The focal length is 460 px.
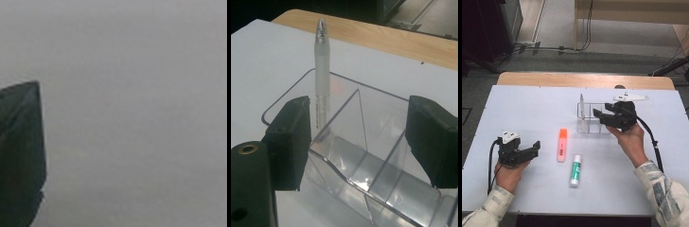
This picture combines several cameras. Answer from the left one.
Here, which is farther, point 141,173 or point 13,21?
point 13,21

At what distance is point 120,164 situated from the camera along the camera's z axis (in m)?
0.134

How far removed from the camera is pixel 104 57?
154 mm

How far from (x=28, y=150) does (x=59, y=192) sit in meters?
0.045

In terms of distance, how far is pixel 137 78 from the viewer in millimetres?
151

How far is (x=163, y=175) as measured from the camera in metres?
0.133

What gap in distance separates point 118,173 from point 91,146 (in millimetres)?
12

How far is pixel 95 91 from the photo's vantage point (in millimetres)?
146

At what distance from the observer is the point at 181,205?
12.9 centimetres

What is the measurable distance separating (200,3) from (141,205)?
0.085 metres

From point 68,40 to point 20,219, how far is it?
8.4cm

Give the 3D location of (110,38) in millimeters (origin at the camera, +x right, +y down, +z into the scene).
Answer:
(-1, -26, 158)

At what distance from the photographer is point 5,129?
78 mm

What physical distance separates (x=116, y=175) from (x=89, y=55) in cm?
4.4

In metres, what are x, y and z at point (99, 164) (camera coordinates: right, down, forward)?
(-0.004, 0.015, 0.133)

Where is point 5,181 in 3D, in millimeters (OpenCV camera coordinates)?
(-17, 11, 77)

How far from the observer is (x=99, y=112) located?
0.143 metres

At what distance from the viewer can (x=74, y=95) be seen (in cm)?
14.5

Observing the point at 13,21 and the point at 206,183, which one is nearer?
the point at 206,183

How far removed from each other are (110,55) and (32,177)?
0.075 metres

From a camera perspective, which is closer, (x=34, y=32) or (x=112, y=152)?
(x=112, y=152)
